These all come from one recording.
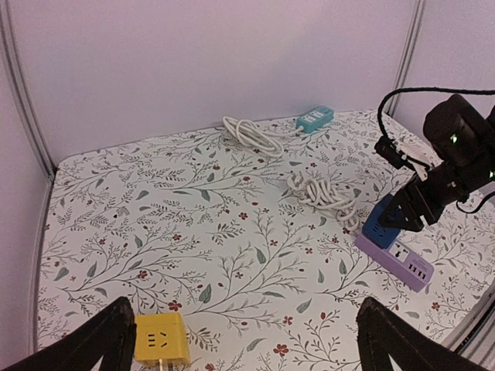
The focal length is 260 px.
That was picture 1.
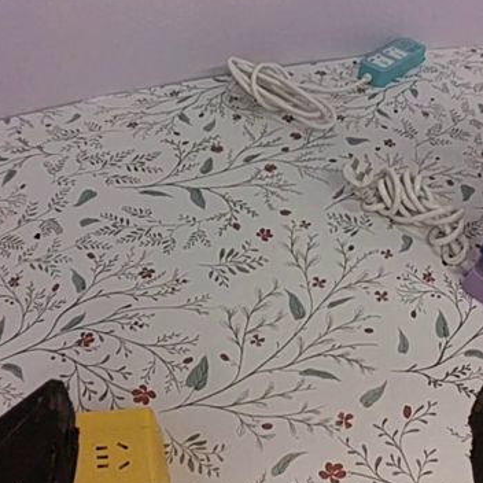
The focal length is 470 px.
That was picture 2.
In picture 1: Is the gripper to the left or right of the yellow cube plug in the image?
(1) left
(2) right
(2) right

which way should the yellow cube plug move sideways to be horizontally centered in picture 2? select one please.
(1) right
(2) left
(1) right

